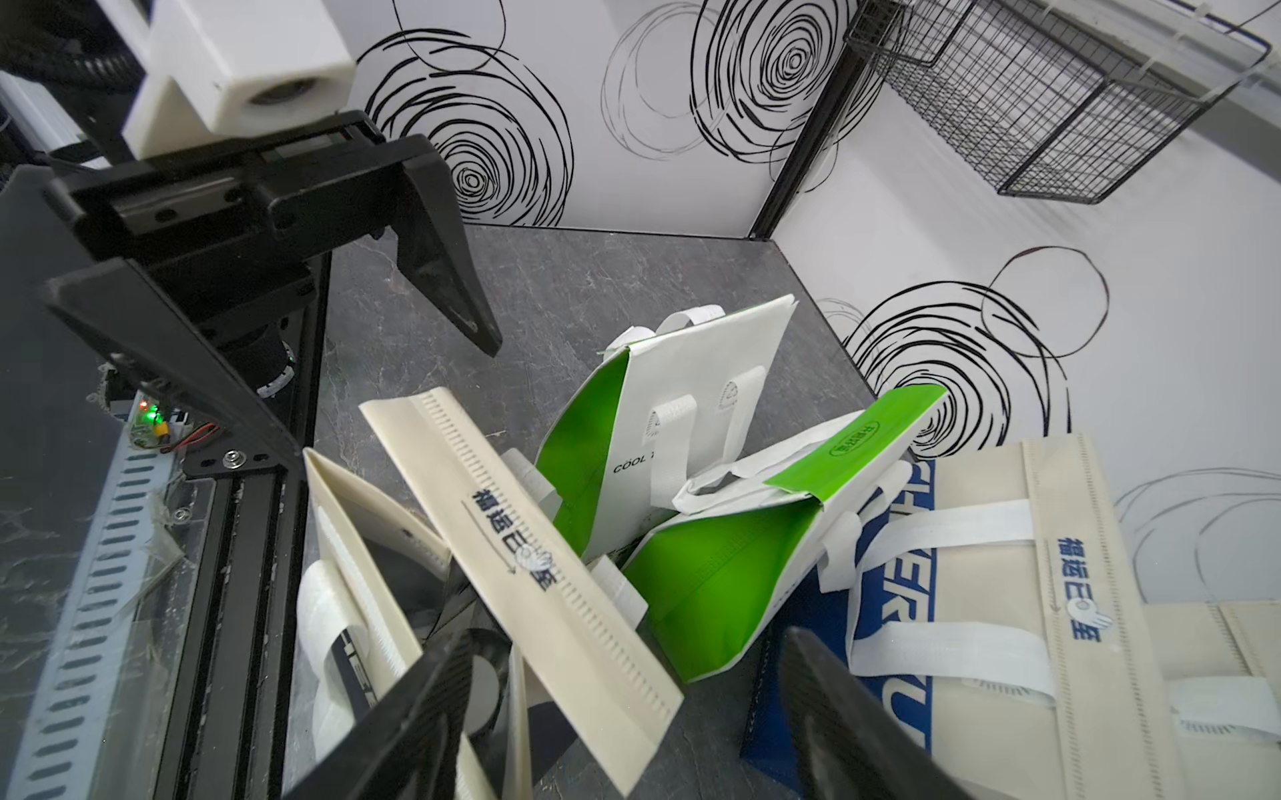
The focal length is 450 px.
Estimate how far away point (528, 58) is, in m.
0.567
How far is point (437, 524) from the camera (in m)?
0.127
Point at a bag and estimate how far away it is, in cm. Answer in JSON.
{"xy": [656, 421], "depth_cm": 25.0}
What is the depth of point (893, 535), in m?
0.305
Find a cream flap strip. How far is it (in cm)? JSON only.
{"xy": [602, 676], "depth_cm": 12.0}
